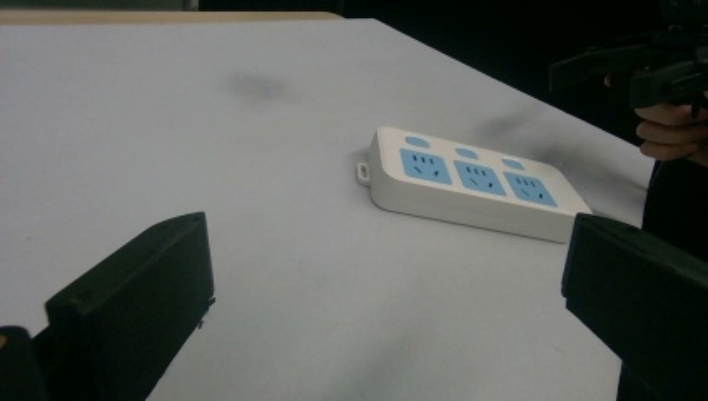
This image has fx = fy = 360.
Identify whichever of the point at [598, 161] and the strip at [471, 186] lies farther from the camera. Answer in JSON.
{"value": "point at [598, 161]"}
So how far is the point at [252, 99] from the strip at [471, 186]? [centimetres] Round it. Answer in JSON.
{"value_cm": 20}
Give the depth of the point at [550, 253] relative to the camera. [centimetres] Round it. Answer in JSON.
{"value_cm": 27}
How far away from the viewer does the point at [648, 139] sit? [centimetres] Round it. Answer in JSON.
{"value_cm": 33}
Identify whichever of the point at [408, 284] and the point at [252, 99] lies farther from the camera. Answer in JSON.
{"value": "point at [252, 99]"}
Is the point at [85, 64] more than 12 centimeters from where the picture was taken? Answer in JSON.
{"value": true}
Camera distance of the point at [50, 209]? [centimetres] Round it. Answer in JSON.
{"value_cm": 19}
